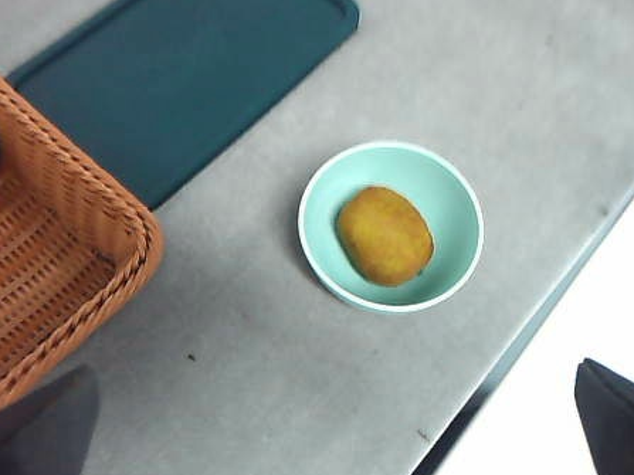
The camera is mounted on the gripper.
**Before grasping the mint-teal bowl near <412, 170>, does the gripper need to go left?
A. Yes B. No**
B

**What side-to-side motion aligns the claw with the dark teal plate near <156, 82>?
A. right 15 cm B. left 15 cm**
B

**How far does the hand need to go straight ahead to be even with the mint-teal bowl near <412, 170>?
A. 9 cm B. 18 cm C. 5 cm D. 34 cm**
D

**Along the tool's pointing axis, how far past the tip is the dark teal plate near <156, 82>?
A. 70 cm B. 41 cm**
B

